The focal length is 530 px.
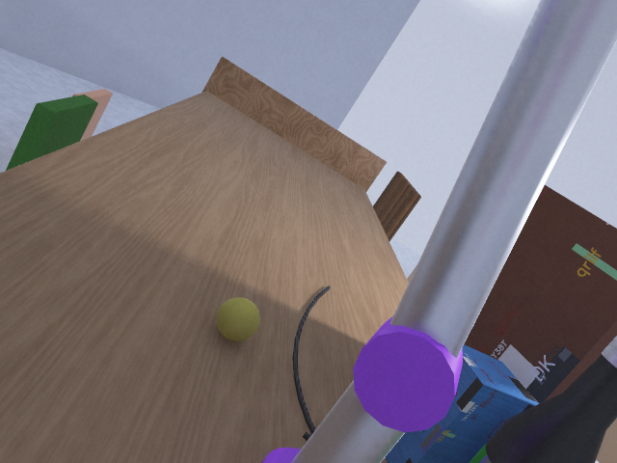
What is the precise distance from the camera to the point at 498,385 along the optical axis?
1.518 feet

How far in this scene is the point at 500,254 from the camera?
292 mm

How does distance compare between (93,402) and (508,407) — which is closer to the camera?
(93,402)

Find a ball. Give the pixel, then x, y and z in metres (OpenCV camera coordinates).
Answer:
[238, 319], at (-0.066, 0.084, 0.506)

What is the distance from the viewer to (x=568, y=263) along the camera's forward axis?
0.550 m

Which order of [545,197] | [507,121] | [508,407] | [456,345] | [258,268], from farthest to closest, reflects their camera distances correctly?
[258,268]
[545,197]
[508,407]
[456,345]
[507,121]

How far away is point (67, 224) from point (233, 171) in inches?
22.26

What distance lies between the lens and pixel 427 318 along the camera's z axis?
0.301 meters

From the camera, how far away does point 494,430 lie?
0.476 m

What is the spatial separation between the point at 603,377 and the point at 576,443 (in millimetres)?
44

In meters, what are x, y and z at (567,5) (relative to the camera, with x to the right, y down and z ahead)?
(0.129, -0.113, 0.266)

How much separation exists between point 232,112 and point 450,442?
4.588 feet

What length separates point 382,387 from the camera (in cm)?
30.3

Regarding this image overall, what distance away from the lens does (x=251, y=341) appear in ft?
1.798

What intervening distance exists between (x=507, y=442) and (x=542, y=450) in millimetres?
22

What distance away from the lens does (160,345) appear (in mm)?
457

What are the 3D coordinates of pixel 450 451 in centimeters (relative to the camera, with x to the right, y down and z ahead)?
(12.6, 19.6, 47.4)

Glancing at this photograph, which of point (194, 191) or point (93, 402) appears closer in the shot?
point (93, 402)
